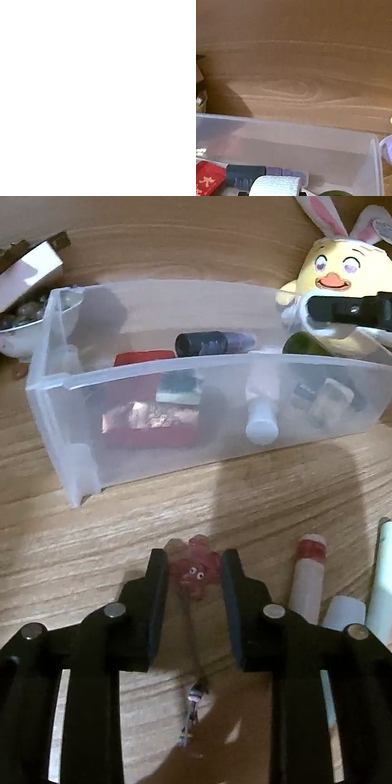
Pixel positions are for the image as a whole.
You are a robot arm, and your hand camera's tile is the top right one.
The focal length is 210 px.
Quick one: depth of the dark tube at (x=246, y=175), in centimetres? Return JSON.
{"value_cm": 20.9}
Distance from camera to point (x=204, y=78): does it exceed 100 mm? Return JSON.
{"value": true}
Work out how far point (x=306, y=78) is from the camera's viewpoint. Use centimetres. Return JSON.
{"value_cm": 30.6}
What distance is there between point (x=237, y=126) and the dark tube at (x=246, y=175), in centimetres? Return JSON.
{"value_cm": 5.2}
